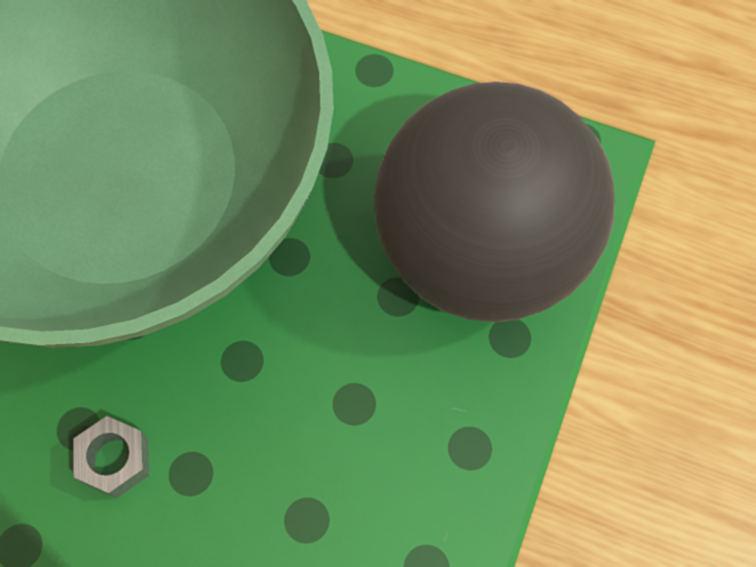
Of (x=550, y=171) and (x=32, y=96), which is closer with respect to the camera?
(x=550, y=171)

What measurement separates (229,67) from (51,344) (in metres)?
0.10

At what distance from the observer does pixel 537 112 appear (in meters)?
0.22

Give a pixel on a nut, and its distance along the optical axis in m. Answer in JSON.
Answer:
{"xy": [91, 449], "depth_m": 0.245}

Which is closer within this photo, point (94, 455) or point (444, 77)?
point (94, 455)

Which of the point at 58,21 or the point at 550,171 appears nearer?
the point at 550,171

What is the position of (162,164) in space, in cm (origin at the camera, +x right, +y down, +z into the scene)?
(-5.8, -3.2, 27.4)

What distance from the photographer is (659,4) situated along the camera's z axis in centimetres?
111.7

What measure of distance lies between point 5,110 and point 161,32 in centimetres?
4.7

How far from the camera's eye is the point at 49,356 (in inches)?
10.22

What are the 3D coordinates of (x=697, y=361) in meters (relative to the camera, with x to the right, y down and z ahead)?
(0.305, 0.074, 0.973)

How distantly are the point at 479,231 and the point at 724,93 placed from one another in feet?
3.10

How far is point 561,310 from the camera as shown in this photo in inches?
10.39

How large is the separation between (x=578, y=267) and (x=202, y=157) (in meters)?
0.11

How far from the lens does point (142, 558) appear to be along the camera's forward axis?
0.794 feet

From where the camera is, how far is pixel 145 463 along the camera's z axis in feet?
0.80

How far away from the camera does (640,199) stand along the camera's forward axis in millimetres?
1033

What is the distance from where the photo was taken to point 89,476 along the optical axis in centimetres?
24.0
